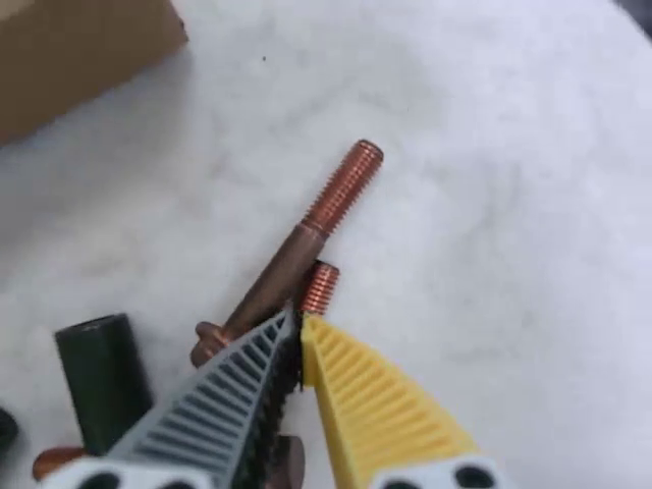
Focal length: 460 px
[INFO] the spot at (448, 369) z-depth: 13.4 centimeters.
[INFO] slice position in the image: Slice not found.
[INFO] lens-to-copper bolt near (321, 288) distance: 12.5 centimeters.
[INFO] the spot at (63, 418) depth value: 12.8 centimeters.
